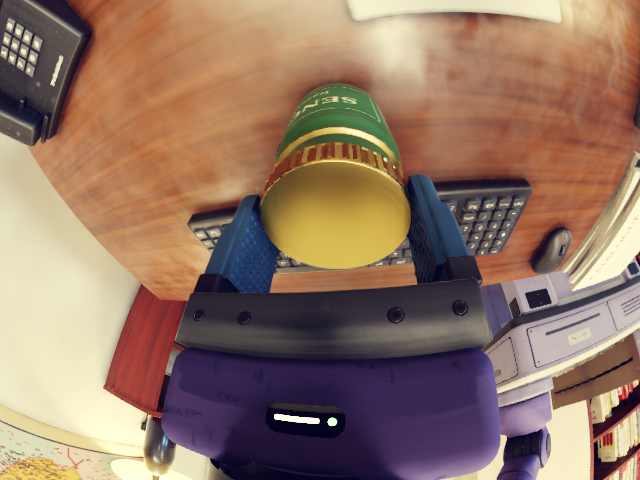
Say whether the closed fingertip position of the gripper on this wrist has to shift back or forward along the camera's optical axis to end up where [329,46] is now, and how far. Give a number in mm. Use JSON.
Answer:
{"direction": "forward", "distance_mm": 24}

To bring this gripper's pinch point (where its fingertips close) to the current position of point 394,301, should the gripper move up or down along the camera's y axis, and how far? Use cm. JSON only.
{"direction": "down", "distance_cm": 3.2}

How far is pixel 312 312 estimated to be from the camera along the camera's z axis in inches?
2.59

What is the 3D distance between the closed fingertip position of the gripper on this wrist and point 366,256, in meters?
0.03

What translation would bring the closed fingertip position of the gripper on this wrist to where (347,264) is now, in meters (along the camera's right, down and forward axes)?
(0.007, 0.030, 0.014)

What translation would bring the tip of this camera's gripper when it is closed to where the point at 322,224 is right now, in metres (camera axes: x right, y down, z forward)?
(-0.008, 0.008, -0.010)

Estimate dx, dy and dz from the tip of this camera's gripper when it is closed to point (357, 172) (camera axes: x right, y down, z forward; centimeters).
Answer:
(0.6, -1.2, -3.4)

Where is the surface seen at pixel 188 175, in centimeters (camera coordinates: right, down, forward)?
(-15.6, -7.6, 25.8)

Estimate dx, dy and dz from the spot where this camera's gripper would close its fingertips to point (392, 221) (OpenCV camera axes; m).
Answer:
(0.026, 0.006, -0.015)

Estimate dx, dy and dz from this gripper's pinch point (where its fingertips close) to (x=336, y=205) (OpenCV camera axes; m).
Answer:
(-0.001, 0.000, -0.020)

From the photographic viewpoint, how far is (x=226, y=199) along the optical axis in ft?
0.93

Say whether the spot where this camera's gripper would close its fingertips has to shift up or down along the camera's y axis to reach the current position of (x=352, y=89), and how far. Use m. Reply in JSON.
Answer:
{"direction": "up", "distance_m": 0.098}

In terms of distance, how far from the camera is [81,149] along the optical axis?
0.22 meters

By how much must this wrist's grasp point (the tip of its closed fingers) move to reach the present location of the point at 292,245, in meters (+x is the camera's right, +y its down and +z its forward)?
(-0.024, 0.018, 0.004)

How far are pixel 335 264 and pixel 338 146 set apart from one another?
0.07 meters

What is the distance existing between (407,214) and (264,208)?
6.8 cm

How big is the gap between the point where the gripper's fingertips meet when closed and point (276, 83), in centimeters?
13.7

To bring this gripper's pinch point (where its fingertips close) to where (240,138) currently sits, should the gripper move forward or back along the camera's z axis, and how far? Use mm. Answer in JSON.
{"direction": "forward", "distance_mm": 92}

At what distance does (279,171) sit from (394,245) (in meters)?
0.07

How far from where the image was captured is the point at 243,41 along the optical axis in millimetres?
150
